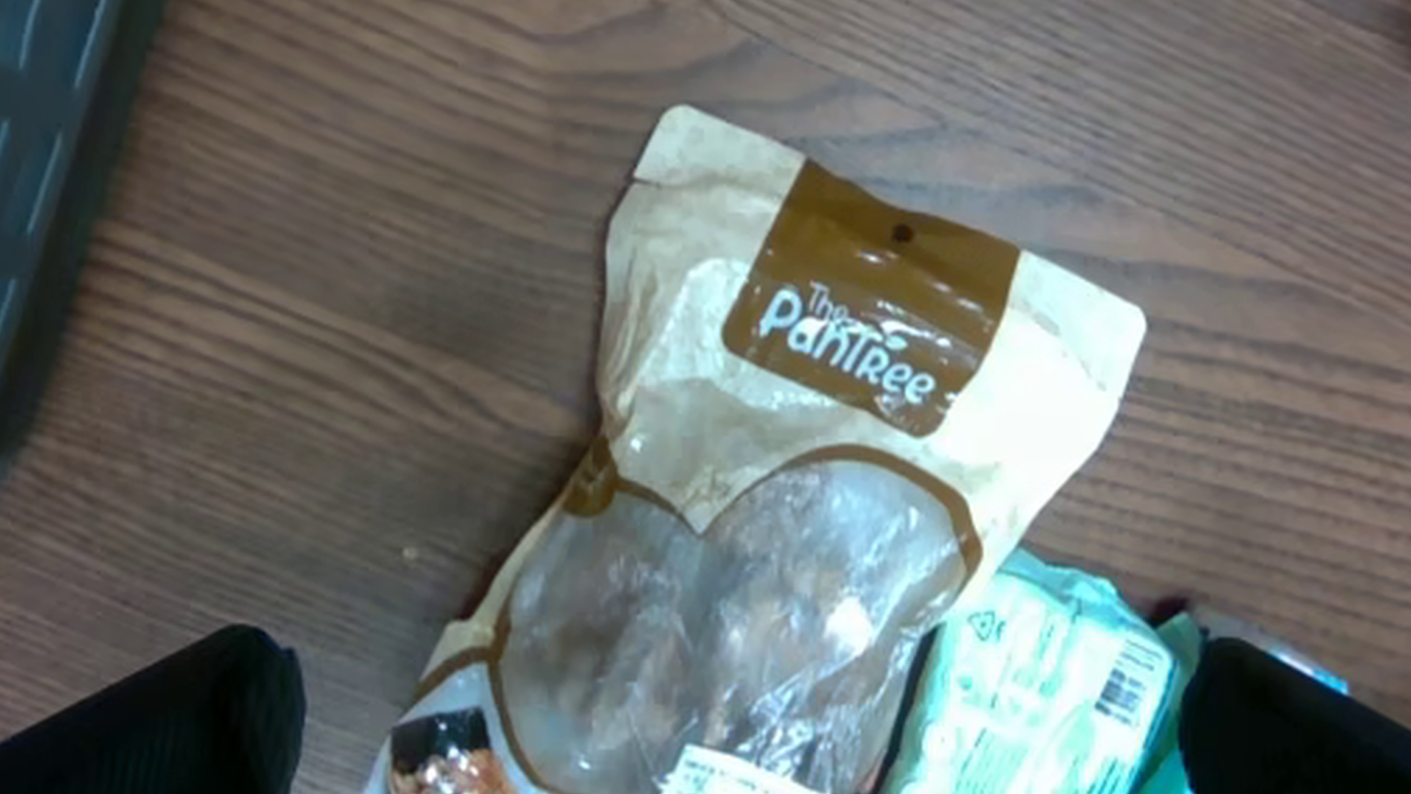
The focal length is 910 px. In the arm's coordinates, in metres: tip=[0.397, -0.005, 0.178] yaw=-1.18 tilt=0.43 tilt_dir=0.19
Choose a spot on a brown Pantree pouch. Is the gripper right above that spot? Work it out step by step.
Brown Pantree pouch: pixel (867, 370)
Going straight down, the gripper lands at: (673, 466)
Gap right in the picture ≈ 0.054 m
Gap up in the picture ≈ 0.025 m
Picture right, in the arm's axes = (cos(yaw), sin(yaw)) = (cos(-1.18), sin(-1.18)) = (0.381, -0.925)
Picture up, in the arm's axes = (-sin(yaw), cos(yaw)) = (0.925, 0.381)
Move = gap right × picture right + gap up × picture up = 0.054 × (0.381, -0.925) + 0.025 × (0.925, 0.381) = (0.044, -0.040) m
Goal = tip + move = (0.397, -0.005) + (0.044, -0.040) = (0.441, -0.045) m
Distance to move = √(0.044² + (-0.040)²) = 0.059 m
Lined up (within 0.02 m)? 0.059 ≥ 0.02, so no
